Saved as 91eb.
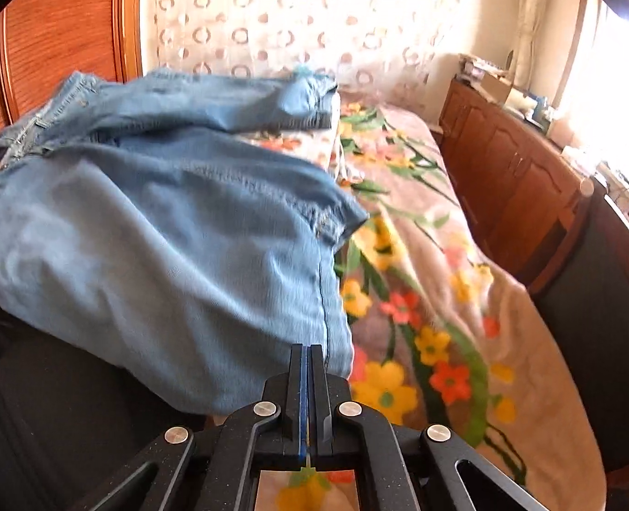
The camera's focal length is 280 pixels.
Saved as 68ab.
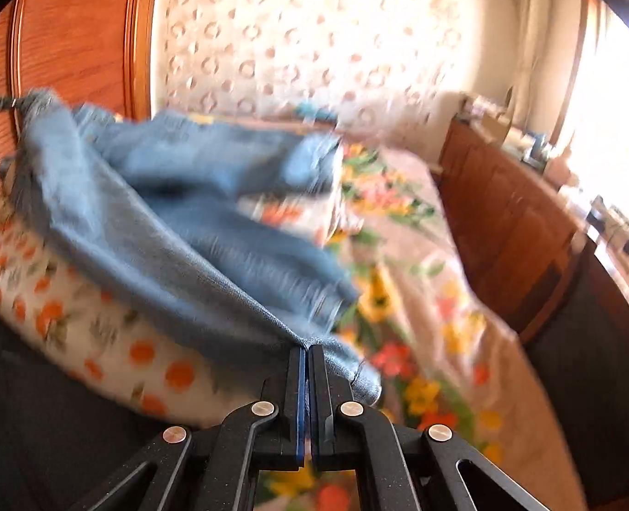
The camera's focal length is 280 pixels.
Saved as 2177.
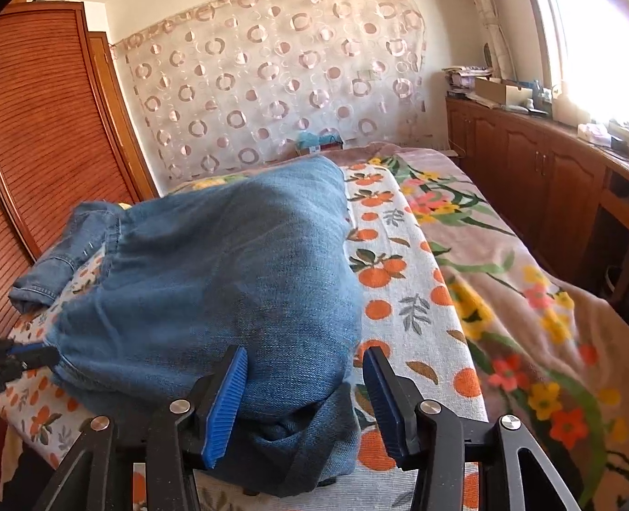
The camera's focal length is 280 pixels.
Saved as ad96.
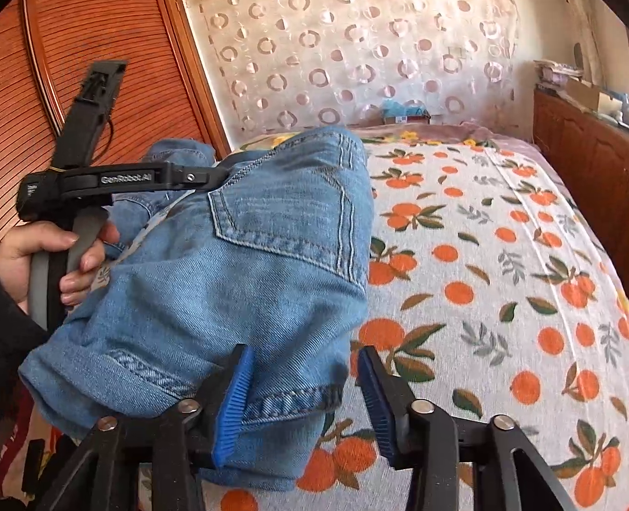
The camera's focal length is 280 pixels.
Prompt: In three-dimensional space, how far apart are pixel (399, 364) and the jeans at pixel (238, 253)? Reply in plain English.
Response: Looks like 105 millimeters.

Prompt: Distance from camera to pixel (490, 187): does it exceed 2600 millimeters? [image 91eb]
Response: no

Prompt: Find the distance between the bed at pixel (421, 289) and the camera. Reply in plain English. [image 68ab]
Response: The camera is 641 millimeters from the bed at pixel (421, 289).

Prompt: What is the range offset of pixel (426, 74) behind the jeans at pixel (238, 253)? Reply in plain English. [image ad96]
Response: Depth difference is 1419 millimeters.

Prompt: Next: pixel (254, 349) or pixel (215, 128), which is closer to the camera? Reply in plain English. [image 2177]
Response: Pixel (254, 349) is nearer.

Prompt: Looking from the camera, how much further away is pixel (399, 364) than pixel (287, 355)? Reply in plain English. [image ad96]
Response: Looks like 34 millimeters.

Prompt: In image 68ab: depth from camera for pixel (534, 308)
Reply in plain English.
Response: 904 millimeters.

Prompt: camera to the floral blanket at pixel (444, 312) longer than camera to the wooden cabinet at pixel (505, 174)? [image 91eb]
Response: no

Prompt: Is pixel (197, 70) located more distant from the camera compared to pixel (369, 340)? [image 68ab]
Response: yes

